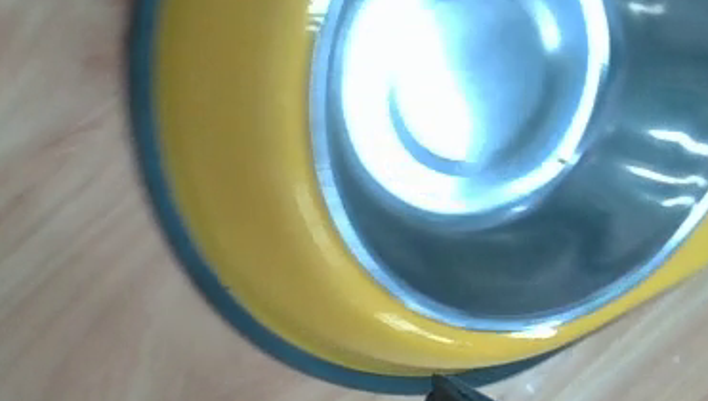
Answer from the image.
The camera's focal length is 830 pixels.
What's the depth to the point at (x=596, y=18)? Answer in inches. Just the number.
10.9
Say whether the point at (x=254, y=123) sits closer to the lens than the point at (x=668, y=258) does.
Yes
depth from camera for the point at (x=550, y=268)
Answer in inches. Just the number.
10.4
